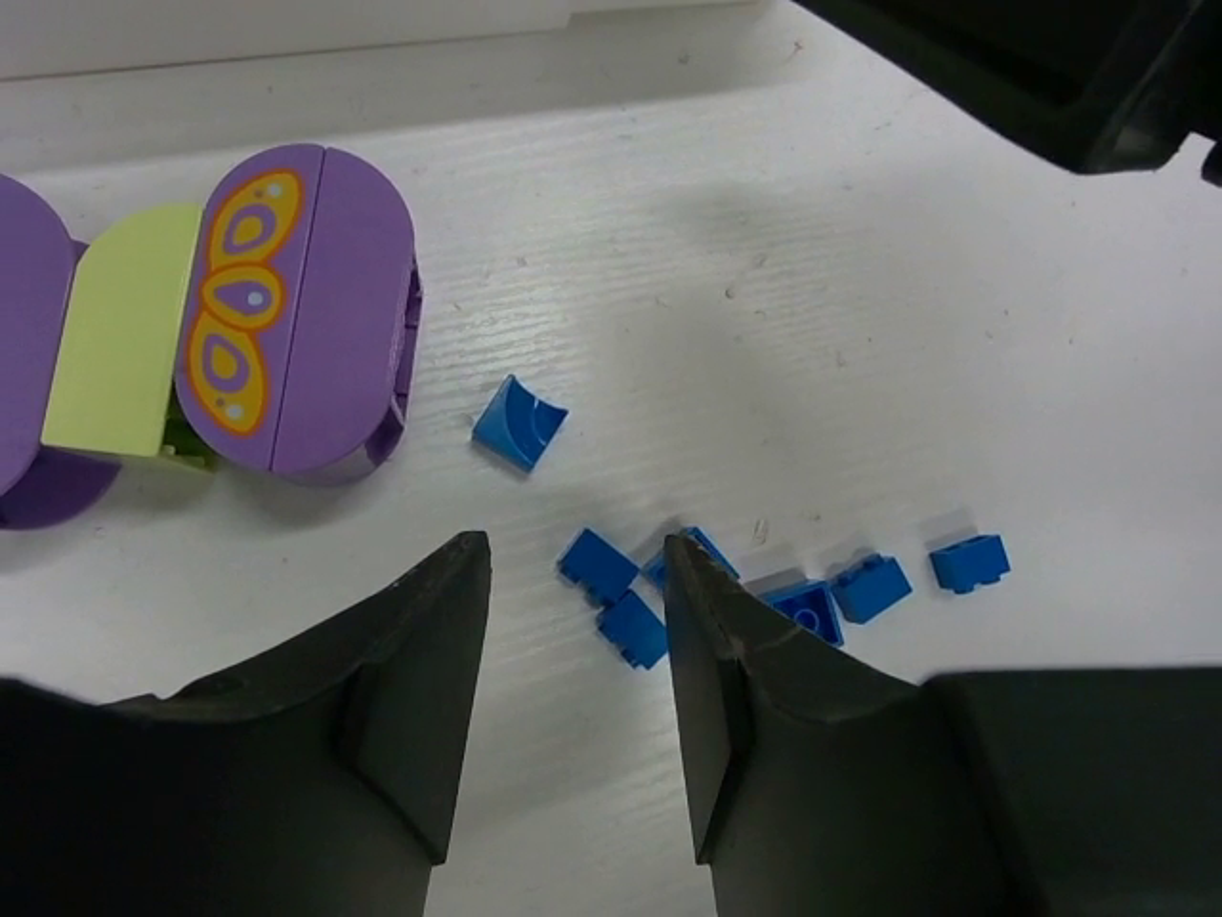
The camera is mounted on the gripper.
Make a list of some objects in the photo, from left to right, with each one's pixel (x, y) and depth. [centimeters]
purple and green toy: [277, 337]; 13.5 cm
blue toy brick: [518, 426]; 16.7 cm
blue toy brick: [590, 562]; 16.7 cm
blue toy brick: [640, 639]; 16.7 cm
blue toy brick: [865, 591]; 17.8 cm
blue toy brick: [980, 560]; 18.5 cm

